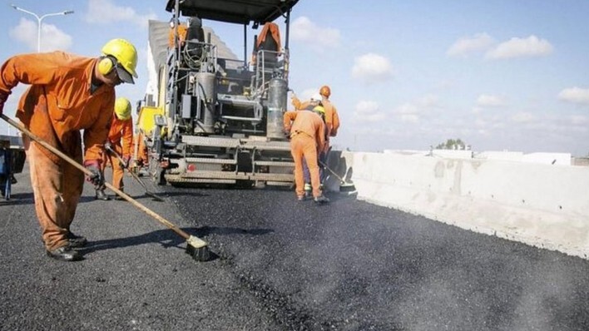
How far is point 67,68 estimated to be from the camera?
11.3 ft

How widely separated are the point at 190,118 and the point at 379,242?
437 centimetres

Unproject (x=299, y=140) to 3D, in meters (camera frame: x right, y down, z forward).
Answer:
(0.08, -0.35, 6.80)

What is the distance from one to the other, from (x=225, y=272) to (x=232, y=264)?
0.20 meters

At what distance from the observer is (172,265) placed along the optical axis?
332 centimetres

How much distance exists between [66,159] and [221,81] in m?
5.07

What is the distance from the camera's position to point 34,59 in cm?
343

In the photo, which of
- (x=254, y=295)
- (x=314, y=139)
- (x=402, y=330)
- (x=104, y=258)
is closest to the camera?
(x=402, y=330)

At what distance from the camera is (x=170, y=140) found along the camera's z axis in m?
7.81

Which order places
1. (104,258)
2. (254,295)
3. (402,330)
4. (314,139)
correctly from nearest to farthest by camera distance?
1. (402,330)
2. (254,295)
3. (104,258)
4. (314,139)

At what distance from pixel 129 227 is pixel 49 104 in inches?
57.8

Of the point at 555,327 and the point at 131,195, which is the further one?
the point at 131,195

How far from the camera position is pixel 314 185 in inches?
257

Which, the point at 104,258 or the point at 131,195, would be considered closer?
the point at 104,258

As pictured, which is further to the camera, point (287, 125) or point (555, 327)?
point (287, 125)

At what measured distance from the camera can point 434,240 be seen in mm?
4230

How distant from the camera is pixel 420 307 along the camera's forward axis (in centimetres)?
260

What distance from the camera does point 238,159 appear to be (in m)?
7.76

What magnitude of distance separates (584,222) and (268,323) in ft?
8.92

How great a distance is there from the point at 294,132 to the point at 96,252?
3774 mm

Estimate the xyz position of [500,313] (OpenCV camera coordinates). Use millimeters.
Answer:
(1088, 780, 2566)

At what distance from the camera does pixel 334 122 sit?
25.9 feet

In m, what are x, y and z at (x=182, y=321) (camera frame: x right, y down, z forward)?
(-0.54, 0.75, 2.34)
